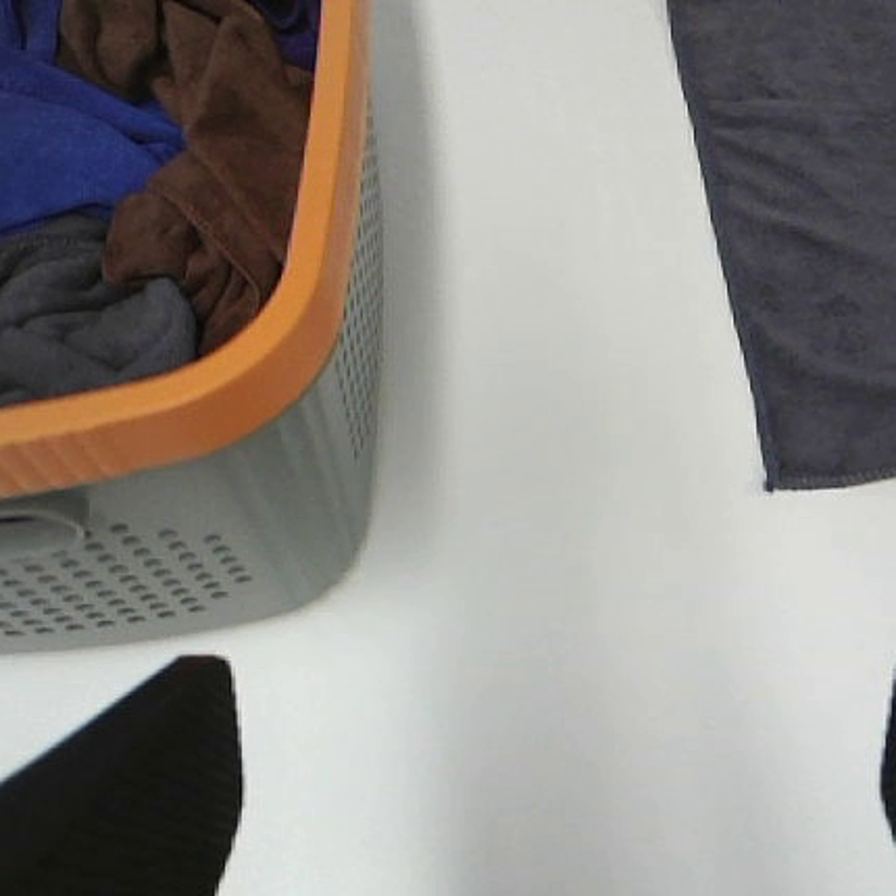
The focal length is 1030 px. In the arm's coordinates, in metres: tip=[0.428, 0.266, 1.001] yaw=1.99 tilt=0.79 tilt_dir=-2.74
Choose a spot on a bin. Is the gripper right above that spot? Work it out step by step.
Bin: pixel (192, 499)
Spot straight below the gripper: (530, 863)
Error right in the image ≈ -0.096 m
Error up in the image ≈ 0.087 m
Image right, in the arm's axes = (cos(yaw), sin(yaw)) = (cos(1.99), sin(1.99)) = (-0.407, 0.913)
Image up, in the arm's axes = (-sin(yaw), cos(yaw)) = (-0.913, -0.407)
Move = error right * image right + error up * image up = -0.096 * (-0.407, 0.913) + 0.087 * (-0.913, -0.407) = (-0.040, -0.123) m
Target = tip + move = (0.428, 0.266) + (-0.040, -0.123) = (0.388, 0.143) m
Distance to move = sqrt((-0.040)^2 + (-0.123)^2) = 0.129 m
Lined up (within 0.02 m)? 0.129 >= 0.02, so no
